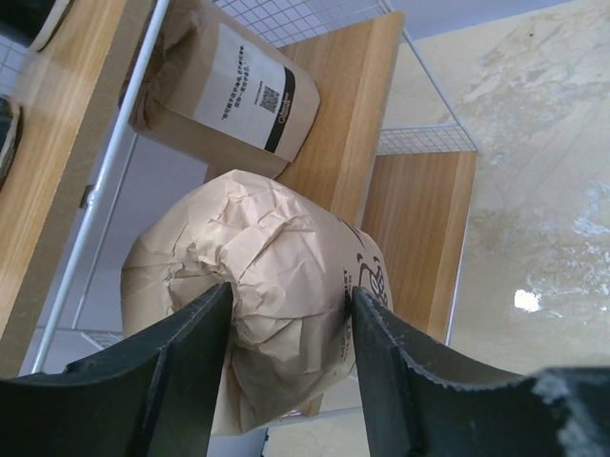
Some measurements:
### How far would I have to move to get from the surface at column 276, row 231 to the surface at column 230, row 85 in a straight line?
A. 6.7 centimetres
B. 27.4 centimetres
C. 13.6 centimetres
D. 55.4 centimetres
C

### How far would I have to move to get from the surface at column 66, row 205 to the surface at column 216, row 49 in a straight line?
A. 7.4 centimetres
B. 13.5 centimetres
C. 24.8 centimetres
B

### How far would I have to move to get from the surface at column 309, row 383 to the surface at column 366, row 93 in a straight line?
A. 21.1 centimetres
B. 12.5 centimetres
A

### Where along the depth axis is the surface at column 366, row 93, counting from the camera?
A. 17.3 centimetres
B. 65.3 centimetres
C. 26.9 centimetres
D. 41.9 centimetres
C

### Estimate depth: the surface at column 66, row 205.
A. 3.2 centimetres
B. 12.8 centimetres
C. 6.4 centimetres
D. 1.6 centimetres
B

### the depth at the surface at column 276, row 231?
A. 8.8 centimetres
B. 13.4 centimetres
B

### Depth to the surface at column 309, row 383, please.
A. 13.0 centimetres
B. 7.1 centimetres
A

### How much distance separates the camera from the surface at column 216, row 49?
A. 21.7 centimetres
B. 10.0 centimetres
A

